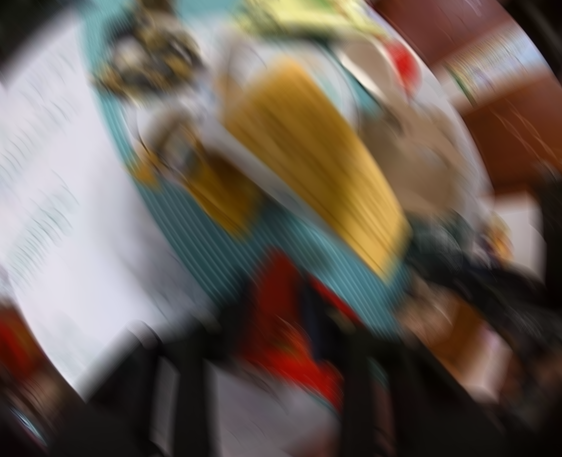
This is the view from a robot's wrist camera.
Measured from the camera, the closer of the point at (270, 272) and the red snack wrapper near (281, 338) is the red snack wrapper near (281, 338).
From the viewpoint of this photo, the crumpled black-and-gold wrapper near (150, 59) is 0.093 meters away.
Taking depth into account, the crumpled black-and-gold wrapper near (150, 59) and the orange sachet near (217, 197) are 0.107 meters apart.
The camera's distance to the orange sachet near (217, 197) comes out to 0.106 meters.
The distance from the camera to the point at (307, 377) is 0.093 meters.
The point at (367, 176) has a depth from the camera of 0.091 meters.
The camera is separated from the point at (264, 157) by 0.069 meters.
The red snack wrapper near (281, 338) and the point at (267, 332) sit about 0.008 meters from each other.
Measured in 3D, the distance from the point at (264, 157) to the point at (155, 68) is 0.112 meters.
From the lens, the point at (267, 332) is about 0.093 meters away.
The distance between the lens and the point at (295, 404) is 0.136 meters.
